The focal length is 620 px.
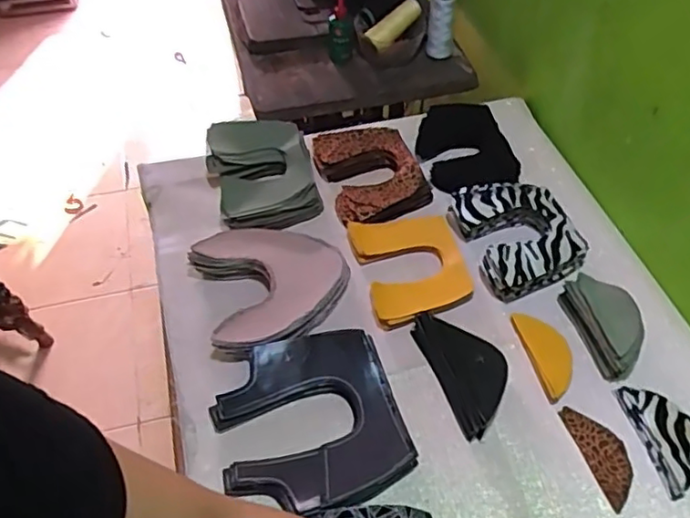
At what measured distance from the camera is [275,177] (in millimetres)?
875

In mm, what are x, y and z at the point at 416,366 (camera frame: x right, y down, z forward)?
(81, 122, 707)

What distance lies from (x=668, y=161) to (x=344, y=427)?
1.612 ft

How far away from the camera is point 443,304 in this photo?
2.430 feet

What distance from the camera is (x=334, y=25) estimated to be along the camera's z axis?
109.2 centimetres

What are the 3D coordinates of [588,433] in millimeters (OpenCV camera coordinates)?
(254, 183, 654)

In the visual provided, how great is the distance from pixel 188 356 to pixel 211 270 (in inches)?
4.56

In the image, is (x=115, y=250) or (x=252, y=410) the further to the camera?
(x=115, y=250)

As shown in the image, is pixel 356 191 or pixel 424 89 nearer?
pixel 356 191

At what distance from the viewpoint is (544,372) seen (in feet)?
2.27

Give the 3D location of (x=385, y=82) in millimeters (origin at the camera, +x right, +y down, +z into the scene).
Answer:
(73, -321, 1134)

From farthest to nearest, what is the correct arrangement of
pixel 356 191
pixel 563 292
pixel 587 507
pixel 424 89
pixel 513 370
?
pixel 424 89 → pixel 356 191 → pixel 563 292 → pixel 513 370 → pixel 587 507

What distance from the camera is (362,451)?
2.012 ft

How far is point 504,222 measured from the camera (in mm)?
825

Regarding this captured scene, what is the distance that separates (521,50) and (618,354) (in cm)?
56.9

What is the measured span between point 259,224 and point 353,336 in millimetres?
225

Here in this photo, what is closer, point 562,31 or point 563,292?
point 563,292

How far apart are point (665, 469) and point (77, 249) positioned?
1657 millimetres

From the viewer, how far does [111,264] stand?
1813 millimetres

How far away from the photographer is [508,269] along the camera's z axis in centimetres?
73.7

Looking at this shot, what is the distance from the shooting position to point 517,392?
0.67 meters

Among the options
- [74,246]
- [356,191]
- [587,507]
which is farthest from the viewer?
[74,246]

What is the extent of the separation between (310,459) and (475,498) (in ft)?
0.55
